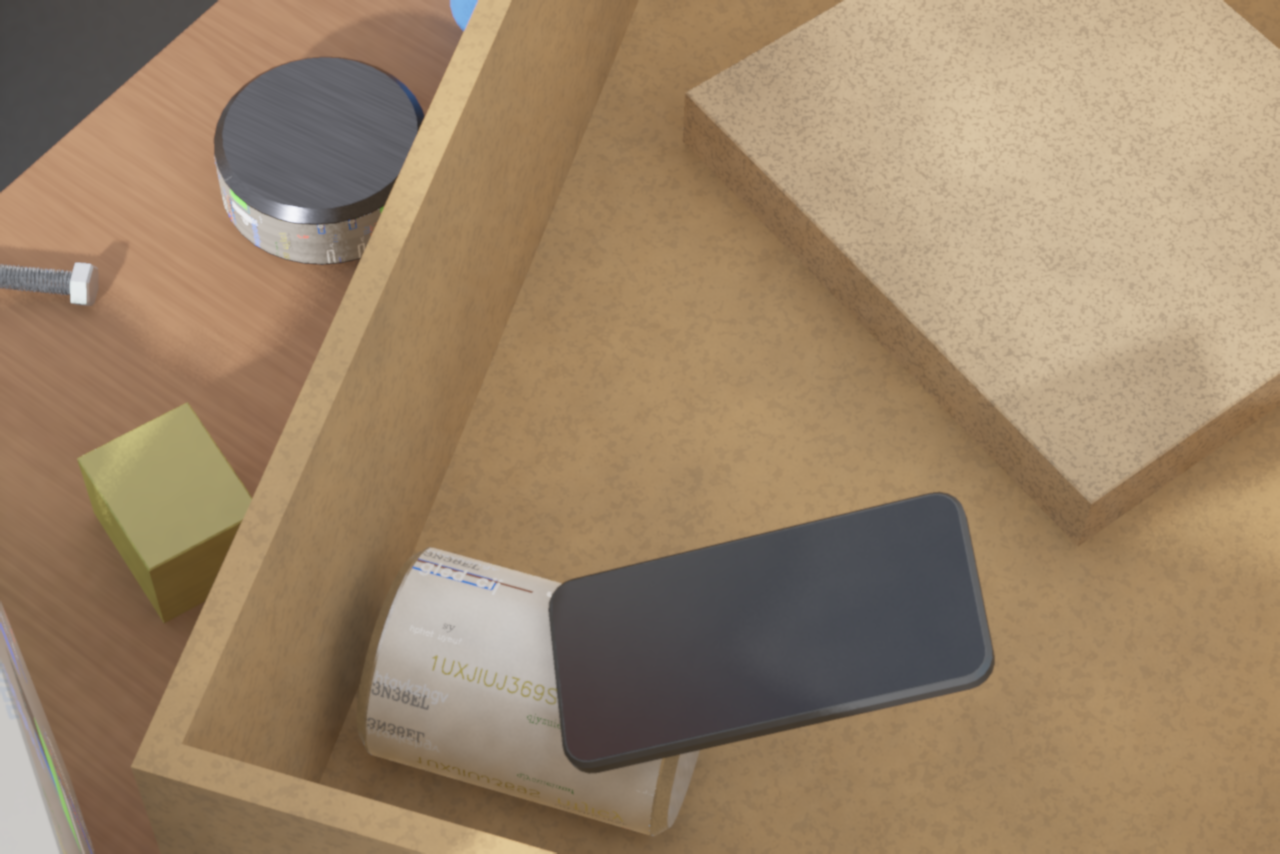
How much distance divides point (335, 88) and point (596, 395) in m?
0.167

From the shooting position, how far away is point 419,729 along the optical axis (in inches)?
34.16

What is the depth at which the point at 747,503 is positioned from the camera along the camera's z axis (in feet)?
3.211

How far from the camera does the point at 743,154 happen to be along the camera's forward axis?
103.1 cm

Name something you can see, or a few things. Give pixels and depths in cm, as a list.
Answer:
- block [167,506]: 93.1 cm

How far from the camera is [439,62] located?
43.19 inches

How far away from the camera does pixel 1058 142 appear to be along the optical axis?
1.034m

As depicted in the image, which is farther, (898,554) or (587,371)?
(587,371)

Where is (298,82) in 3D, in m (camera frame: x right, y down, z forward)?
(-0.137, -0.138, 1.044)

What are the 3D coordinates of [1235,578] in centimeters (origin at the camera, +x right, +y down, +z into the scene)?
(22.1, 5.6, 96.5)

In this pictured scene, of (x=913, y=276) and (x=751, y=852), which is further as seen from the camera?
(x=913, y=276)

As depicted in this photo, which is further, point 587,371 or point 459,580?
point 587,371

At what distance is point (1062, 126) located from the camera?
3.407ft

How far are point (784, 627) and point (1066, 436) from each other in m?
0.178

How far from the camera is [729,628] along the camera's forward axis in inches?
33.03

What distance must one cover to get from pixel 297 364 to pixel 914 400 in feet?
0.786

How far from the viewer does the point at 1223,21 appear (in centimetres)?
107.0

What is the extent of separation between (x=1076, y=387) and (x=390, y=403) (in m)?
0.265
